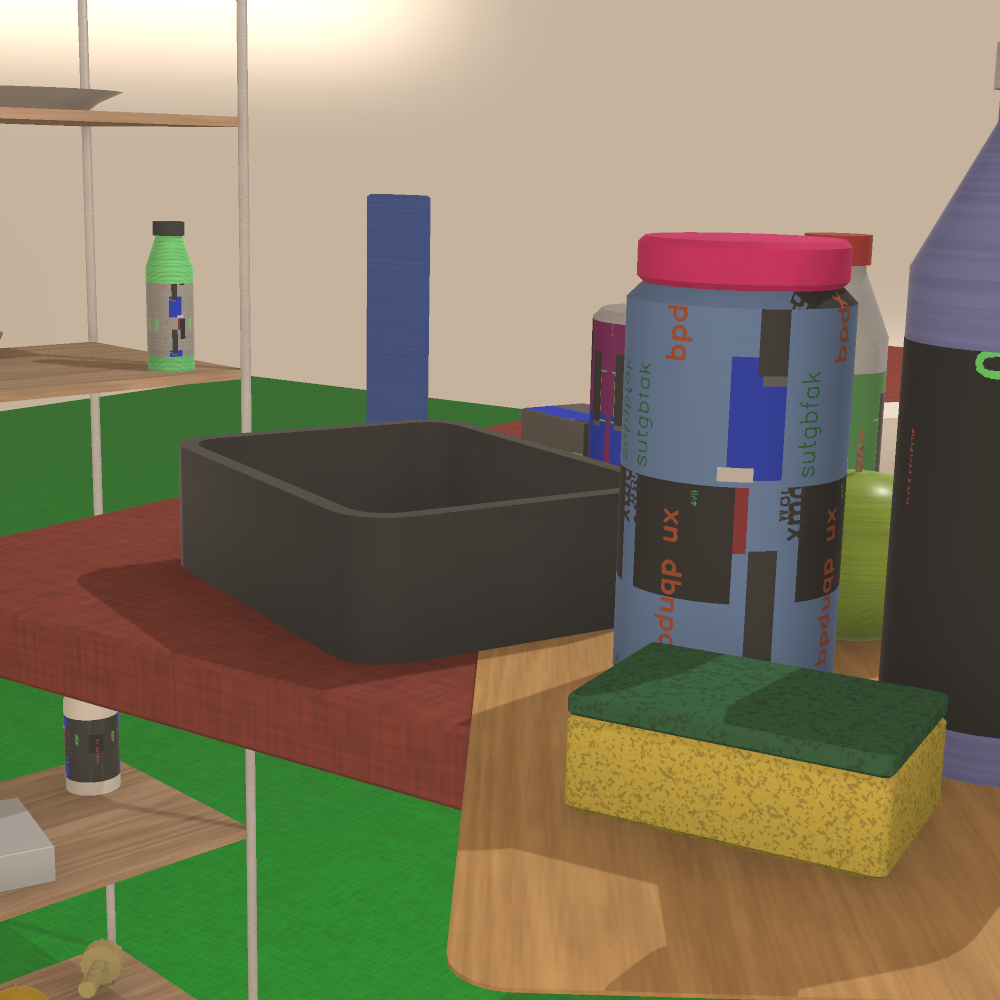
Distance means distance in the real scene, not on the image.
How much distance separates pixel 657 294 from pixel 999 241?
0.11 metres

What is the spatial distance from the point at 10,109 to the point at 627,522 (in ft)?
3.28

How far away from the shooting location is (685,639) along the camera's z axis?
1.691 feet

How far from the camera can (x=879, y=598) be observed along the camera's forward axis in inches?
22.74

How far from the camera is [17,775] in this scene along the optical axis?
2.44 m

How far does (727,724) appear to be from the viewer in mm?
415

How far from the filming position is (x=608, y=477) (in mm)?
654

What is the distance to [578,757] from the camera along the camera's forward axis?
43.8cm

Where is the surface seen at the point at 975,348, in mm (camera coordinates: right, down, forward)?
(133, -43, 447)

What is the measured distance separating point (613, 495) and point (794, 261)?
0.470 feet

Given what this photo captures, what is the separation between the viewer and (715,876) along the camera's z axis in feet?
1.33

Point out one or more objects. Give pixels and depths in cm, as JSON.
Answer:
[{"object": "bin", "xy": [403, 558], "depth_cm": 56.0}]

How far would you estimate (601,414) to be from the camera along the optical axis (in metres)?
0.74

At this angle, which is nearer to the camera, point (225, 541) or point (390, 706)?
point (390, 706)

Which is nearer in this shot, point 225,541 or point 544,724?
point 544,724

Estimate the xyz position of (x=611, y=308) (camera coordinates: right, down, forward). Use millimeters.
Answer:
(52, -89, 740)

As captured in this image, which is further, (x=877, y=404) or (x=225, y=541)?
(x=877, y=404)

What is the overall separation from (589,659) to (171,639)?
6.14 inches
